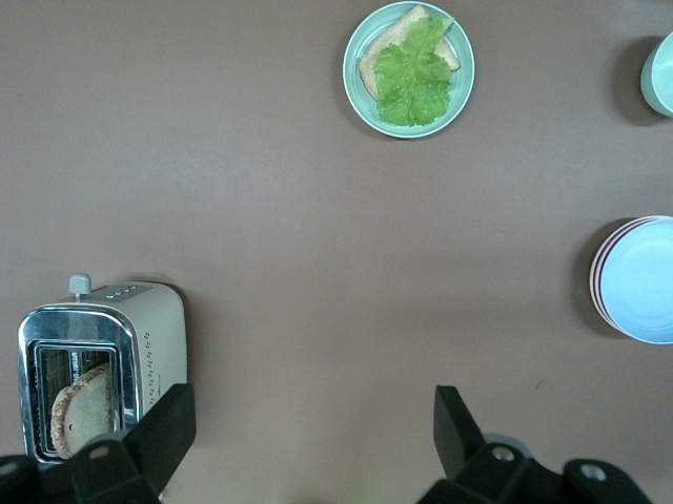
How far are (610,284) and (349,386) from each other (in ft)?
1.492

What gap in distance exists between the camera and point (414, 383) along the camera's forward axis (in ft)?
2.270

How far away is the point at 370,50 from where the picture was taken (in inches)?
23.64

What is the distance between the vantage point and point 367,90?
0.616 m

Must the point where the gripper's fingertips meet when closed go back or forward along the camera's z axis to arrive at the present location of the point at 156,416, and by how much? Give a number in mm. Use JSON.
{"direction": "back", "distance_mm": 39}

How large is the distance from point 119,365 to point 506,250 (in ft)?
1.936

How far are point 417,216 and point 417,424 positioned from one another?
1.174 feet

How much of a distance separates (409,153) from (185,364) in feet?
1.638

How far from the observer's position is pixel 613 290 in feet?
2.128

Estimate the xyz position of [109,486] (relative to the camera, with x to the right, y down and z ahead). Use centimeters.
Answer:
(-4.9, 4.9, 8.7)

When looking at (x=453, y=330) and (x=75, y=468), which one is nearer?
(x=75, y=468)

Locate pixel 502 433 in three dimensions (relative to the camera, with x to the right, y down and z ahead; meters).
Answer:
(0.282, 0.307, 0.704)

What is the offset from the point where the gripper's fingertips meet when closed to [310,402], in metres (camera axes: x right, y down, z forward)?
(-0.039, 0.188, 0.531)

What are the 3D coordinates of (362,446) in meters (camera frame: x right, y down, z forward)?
(0.039, 0.331, 0.706)

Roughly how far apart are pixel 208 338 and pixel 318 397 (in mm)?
210

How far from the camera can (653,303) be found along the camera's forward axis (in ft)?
2.152

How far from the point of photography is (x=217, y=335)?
0.681m

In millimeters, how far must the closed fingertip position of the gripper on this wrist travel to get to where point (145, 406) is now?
457

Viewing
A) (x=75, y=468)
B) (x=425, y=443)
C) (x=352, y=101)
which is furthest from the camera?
(x=425, y=443)

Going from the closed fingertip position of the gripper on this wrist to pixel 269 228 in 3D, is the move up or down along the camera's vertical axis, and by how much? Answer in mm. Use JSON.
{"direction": "up", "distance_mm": 108}

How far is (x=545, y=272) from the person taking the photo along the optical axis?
2.199 feet

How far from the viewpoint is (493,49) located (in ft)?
2.060

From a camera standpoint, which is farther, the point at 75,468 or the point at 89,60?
the point at 89,60

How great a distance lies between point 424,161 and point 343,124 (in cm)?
14.1

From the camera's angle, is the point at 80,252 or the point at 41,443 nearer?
the point at 41,443

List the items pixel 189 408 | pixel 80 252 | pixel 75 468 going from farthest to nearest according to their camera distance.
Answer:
pixel 80 252 > pixel 189 408 > pixel 75 468

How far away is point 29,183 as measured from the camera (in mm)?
649
